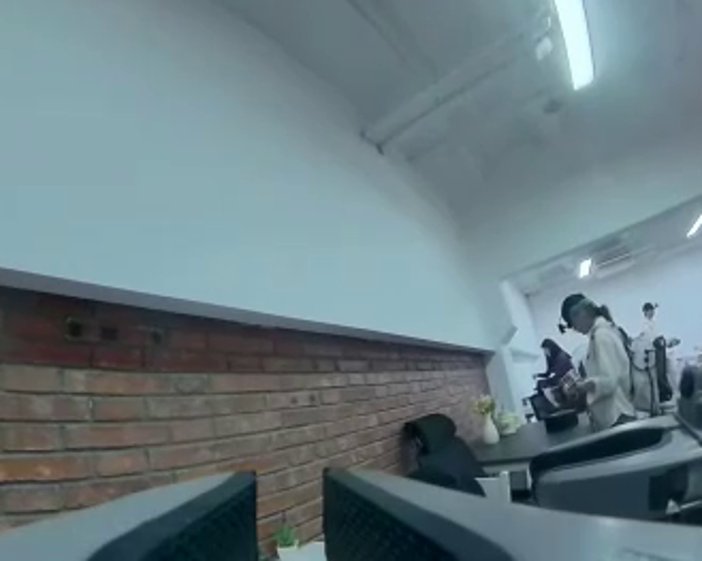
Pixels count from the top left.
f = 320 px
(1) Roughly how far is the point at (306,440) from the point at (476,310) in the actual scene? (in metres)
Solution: 2.31
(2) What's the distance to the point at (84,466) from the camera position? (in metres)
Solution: 0.43
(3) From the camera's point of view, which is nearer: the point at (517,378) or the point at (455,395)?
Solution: point at (455,395)
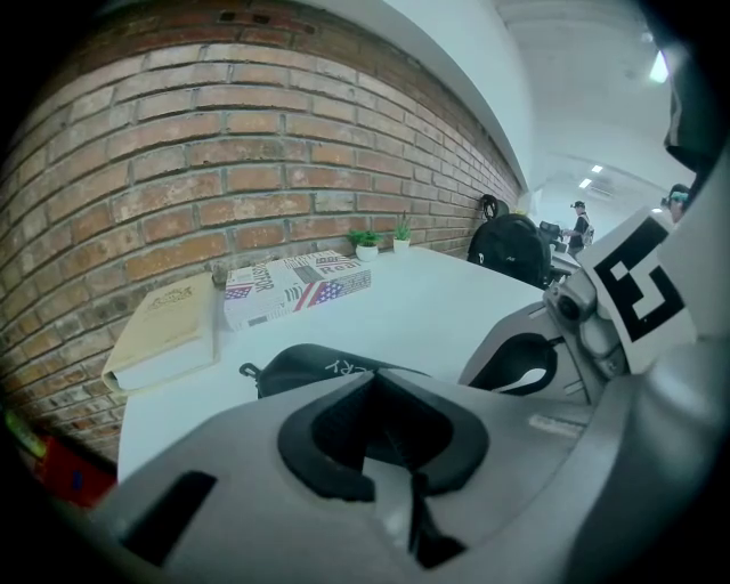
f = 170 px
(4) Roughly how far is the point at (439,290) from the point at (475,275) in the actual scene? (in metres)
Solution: 0.17
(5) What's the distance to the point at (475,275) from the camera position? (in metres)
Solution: 0.43
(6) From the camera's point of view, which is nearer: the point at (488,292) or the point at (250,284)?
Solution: point at (250,284)
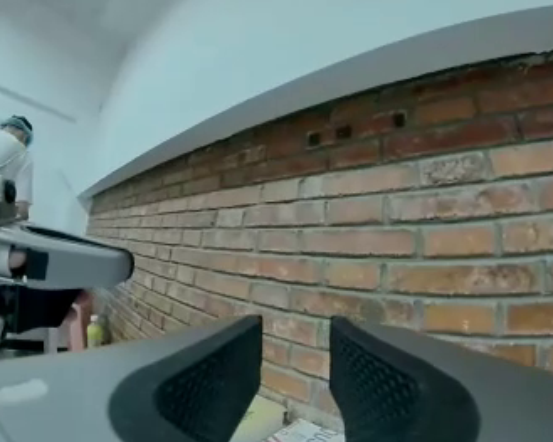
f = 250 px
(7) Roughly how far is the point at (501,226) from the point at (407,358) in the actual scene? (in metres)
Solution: 0.37
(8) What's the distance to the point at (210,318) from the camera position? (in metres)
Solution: 0.67
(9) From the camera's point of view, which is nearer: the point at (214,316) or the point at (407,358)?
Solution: point at (407,358)
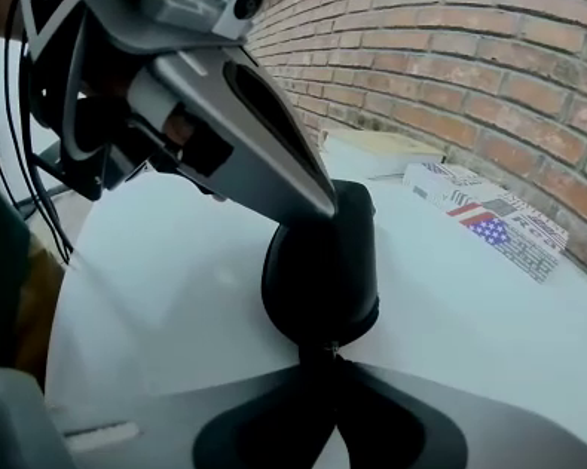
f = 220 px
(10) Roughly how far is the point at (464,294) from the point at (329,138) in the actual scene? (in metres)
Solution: 0.36
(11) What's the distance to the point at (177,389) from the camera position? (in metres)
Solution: 0.11
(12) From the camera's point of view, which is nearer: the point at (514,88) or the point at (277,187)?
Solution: point at (277,187)
